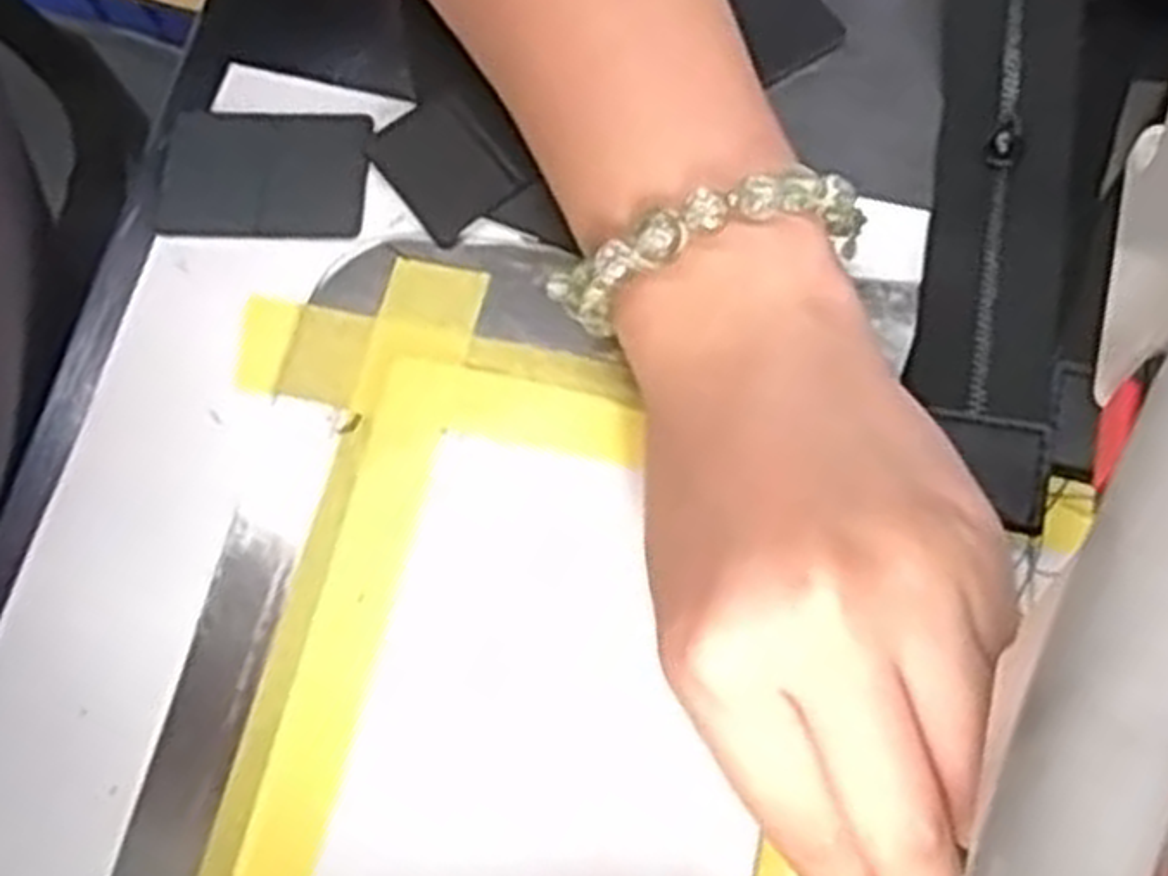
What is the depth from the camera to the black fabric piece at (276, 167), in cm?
34.0
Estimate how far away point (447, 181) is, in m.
0.337
